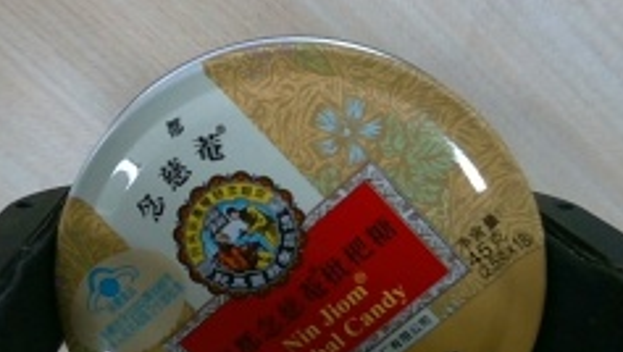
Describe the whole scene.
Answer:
A round Nin Jiom candy tin with a gold floral pattern, a red label and a pale band of Chinese characters fills much of the view. Black gripper fingers are on its left and right sides. Behind it is a light surface with a wood-like grain.
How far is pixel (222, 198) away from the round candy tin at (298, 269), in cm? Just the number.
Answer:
1.3
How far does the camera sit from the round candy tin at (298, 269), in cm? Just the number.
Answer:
7.2
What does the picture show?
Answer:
A round, gold-patterned Nin Jiom candy tin held between dark gripper fingers above a pale wood-grain surface.
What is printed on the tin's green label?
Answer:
The label is red, not green, and it has Chinese characters along with gold English text including "Nin Jiom".
